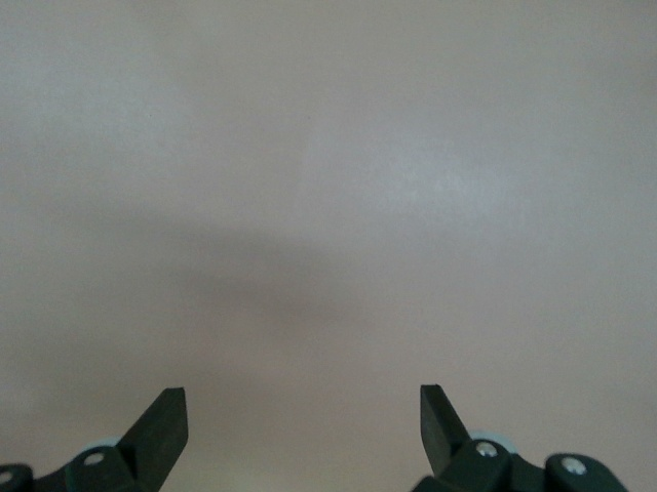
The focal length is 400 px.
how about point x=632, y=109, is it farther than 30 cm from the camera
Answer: yes
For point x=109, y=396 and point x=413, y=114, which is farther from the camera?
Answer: point x=109, y=396
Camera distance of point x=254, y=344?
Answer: 62.3 cm
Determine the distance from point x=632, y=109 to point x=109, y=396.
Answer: 90.0 cm
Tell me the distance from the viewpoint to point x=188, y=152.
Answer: 59.8 cm
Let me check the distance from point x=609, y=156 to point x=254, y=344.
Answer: 58.5 cm
